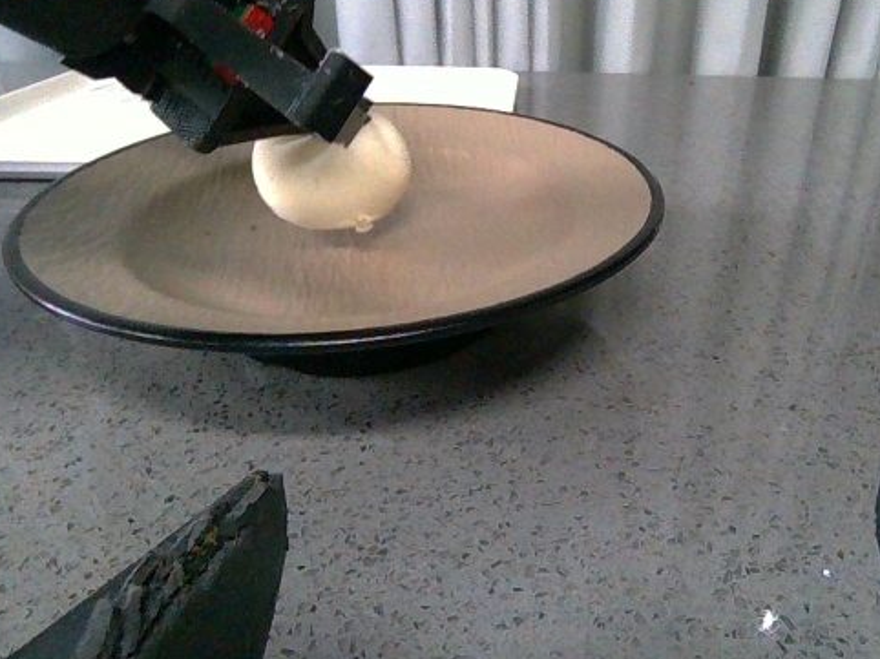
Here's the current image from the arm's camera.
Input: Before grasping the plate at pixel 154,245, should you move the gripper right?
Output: No.
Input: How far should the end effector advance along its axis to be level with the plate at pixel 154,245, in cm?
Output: The plate at pixel 154,245: 16.9 centimetres.
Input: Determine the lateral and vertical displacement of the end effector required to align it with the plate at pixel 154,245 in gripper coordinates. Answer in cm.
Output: Shift 13.8 centimetres to the left and 3.6 centimetres down.
